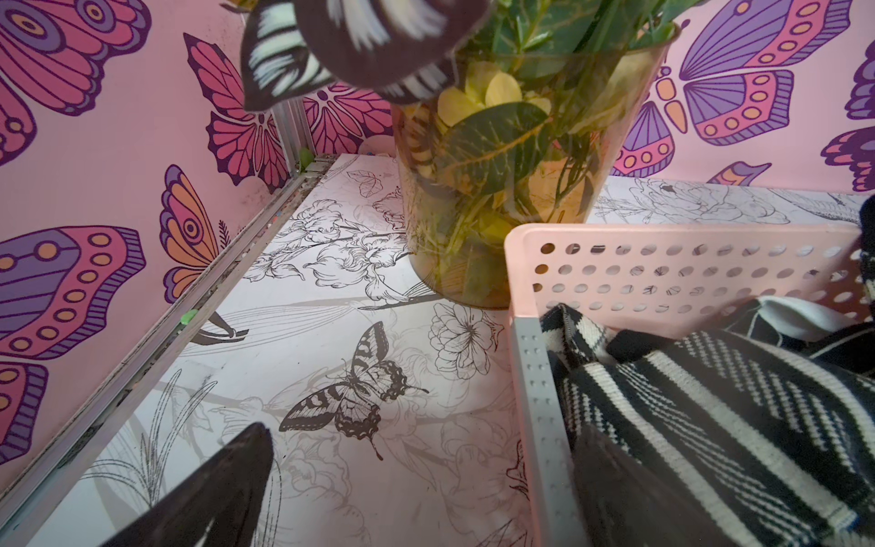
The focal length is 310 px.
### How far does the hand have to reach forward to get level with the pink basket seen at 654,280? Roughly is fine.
Roughly 11 cm ahead of the tips.

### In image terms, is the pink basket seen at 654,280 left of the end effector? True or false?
False

